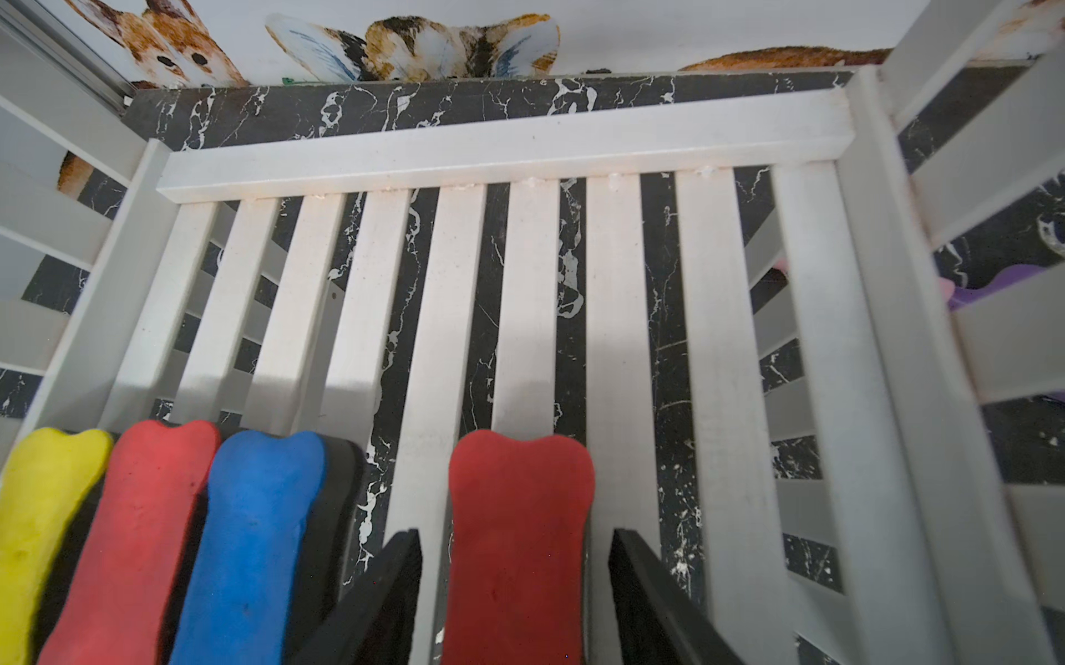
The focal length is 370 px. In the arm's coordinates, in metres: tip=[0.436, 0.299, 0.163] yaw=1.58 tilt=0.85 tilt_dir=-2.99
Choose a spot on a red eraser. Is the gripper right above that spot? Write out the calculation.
Red eraser: pixel (521, 477)
Where the gripper would land: (518, 549)
Offset right in the picture ≈ 0.001 m
Offset up in the picture ≈ 0.016 m
Picture right, in the arm's axes = (cos(yaw), sin(yaw)) = (cos(1.58), sin(1.58)) = (-0.009, 1.000)
Picture up, in the arm's axes = (-sin(yaw), cos(yaw)) = (-1.000, -0.009)
Move = offset right × picture right + offset up × picture up = 0.001 × (-0.009, 1.000) + 0.016 × (-1.000, -0.009) = (-0.016, 0.001) m
Target = tip + move = (0.436, 0.299) + (-0.016, 0.001) = (0.420, 0.300) m
Distance to move = √((-0.016)² + 0.001²) = 0.016 m
Lined up (within 0.02 m)? 0.016 < 0.02, so yes
